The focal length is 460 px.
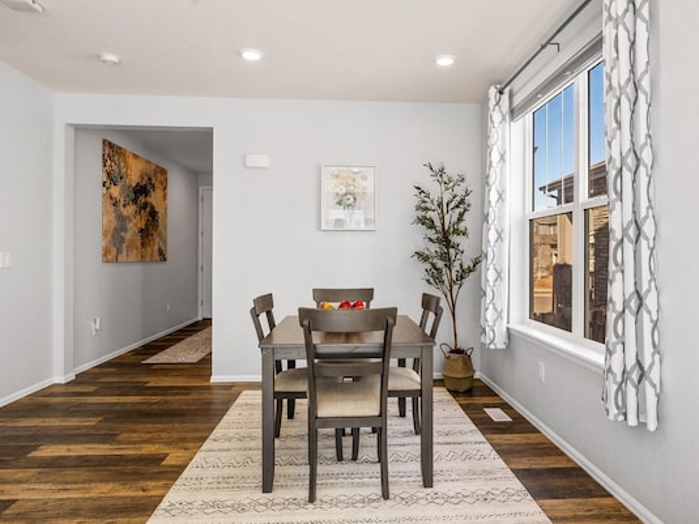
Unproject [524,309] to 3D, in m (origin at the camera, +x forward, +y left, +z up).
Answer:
(3.64, -1.40, -0.38)

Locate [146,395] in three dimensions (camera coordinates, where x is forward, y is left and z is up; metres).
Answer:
(3.91, 1.65, -1.09)

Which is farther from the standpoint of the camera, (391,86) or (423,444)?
(391,86)

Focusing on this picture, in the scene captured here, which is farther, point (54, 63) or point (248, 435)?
point (54, 63)

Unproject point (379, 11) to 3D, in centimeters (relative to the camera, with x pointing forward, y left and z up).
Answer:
(268, -18, 145)

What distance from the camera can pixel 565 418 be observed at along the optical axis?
2.66 m

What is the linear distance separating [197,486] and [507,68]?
3.43 metres

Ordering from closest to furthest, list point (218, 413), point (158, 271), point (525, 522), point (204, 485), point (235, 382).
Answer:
1. point (525, 522)
2. point (204, 485)
3. point (218, 413)
4. point (235, 382)
5. point (158, 271)

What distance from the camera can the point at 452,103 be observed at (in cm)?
433

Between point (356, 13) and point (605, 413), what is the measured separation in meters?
2.52

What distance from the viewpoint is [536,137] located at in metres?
3.50

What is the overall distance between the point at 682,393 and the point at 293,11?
8.91 ft

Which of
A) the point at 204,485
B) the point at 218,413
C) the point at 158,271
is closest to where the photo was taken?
the point at 204,485

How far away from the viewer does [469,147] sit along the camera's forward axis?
4.34 meters

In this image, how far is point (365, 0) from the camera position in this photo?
2567mm

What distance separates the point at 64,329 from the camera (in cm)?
434

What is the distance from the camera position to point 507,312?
11.9 ft

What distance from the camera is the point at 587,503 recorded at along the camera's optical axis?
6.82ft

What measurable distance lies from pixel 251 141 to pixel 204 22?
1476 mm

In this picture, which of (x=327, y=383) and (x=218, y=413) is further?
(x=218, y=413)

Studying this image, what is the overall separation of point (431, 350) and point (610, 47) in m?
1.61

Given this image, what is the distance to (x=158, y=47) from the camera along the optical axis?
10.7 ft

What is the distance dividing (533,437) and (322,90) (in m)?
3.17
